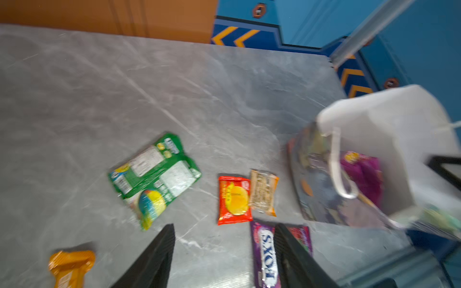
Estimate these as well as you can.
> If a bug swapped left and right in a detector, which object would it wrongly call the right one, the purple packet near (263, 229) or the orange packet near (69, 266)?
the orange packet
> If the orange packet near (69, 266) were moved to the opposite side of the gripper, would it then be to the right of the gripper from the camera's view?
yes
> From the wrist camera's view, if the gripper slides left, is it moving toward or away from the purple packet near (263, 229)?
away from
